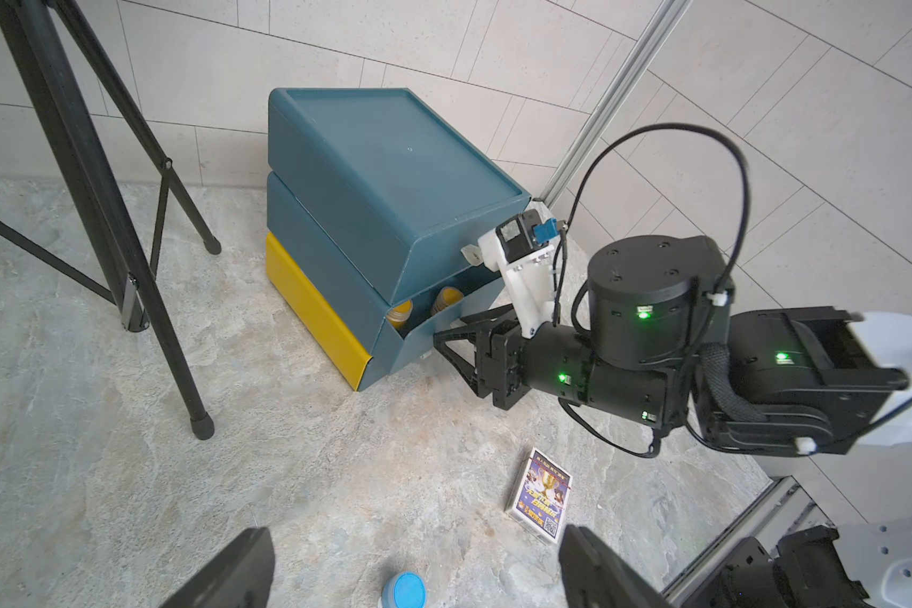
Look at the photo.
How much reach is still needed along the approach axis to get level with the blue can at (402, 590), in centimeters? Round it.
It's 12 cm.

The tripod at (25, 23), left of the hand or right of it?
I'd say left.

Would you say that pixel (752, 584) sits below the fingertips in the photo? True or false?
True.

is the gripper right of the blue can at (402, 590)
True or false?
True.

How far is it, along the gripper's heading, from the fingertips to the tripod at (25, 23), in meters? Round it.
About 0.16 m.

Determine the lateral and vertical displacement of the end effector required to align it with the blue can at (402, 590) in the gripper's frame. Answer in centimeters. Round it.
The gripper should go 1 cm to the left and 23 cm down.

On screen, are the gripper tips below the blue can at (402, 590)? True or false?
False.

